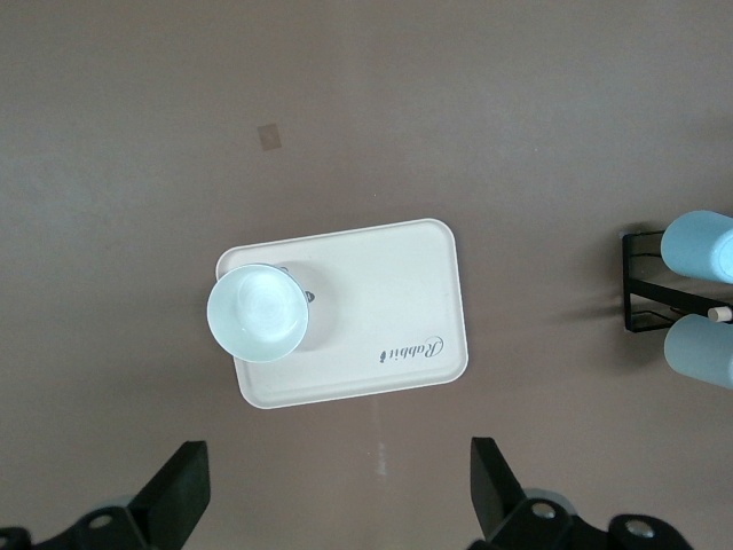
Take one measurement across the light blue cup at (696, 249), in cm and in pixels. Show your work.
True span ~ 7.4 cm
Endpoints: (696, 211), (696, 279)
Span in pixels = 279 - 211 = 68 px
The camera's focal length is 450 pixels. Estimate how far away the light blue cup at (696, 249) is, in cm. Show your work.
Depth = focal length * true span / span in pixels = 450 * 7.4 / 68 = 49.0 cm
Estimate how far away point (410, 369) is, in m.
0.598
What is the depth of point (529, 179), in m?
0.563
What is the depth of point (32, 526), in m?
0.629
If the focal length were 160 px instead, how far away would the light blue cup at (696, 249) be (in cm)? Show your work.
Depth = focal length * true span / span in pixels = 160 * 7.4 / 68 = 17.4 cm
